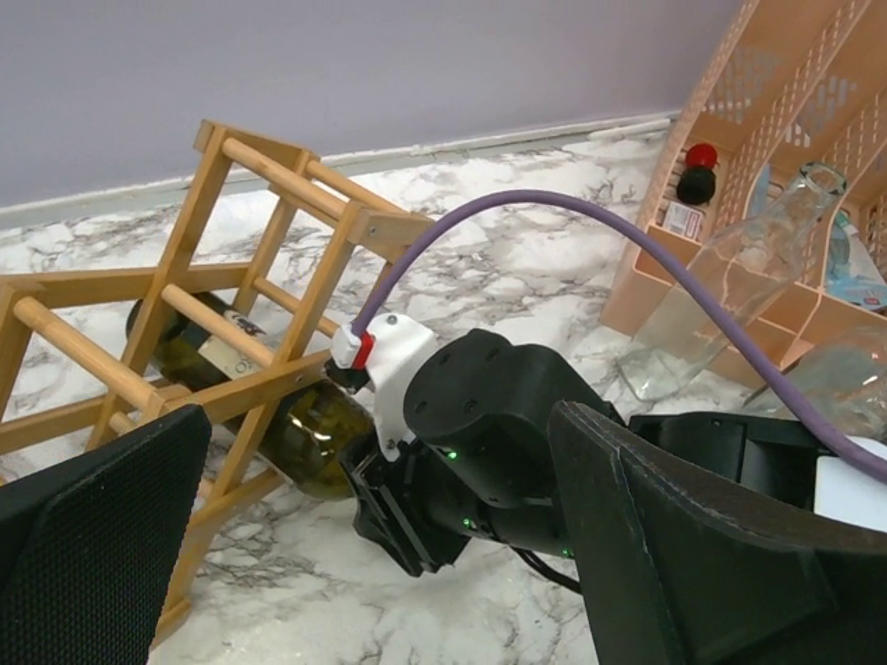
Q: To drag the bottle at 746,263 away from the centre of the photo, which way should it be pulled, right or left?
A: right
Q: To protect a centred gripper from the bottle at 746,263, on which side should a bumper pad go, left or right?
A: right
